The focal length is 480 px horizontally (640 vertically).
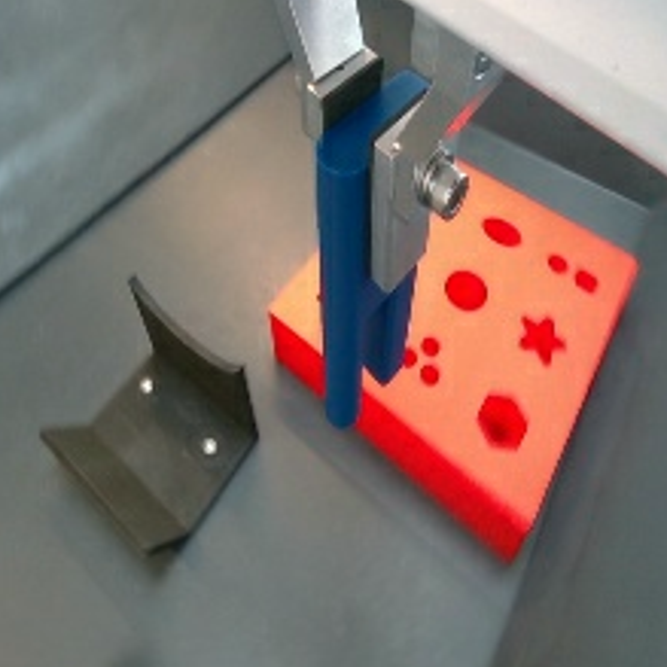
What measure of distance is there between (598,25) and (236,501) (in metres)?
0.34

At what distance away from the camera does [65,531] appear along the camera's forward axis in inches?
14.07

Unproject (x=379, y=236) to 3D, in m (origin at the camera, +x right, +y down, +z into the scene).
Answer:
(0.013, -0.021, 0.138)

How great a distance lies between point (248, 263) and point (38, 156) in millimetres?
237

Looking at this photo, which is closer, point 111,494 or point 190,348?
point 111,494

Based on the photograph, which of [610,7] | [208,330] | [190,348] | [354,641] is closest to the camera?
[610,7]

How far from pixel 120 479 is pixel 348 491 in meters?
0.17

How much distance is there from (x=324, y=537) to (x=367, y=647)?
63 mm

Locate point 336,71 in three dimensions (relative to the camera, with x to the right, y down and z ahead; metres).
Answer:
(0.001, -0.053, 0.127)

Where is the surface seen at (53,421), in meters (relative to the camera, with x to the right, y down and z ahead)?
(-0.235, 0.056, 0.403)

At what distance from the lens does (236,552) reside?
1.134 ft

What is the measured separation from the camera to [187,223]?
51.8 centimetres

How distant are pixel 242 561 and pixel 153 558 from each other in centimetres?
6.4

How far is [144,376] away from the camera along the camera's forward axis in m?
0.41

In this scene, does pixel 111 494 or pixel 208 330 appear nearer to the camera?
pixel 111 494

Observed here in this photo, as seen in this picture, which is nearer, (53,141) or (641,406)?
(641,406)

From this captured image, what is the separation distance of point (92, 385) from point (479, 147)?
0.46 m

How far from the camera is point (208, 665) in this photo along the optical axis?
1.020 feet

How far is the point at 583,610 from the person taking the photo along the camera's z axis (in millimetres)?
277

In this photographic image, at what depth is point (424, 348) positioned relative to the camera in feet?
1.20

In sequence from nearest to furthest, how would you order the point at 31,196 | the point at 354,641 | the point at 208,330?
the point at 354,641
the point at 208,330
the point at 31,196

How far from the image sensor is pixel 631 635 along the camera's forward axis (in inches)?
9.82

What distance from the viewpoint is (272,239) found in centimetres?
50.3
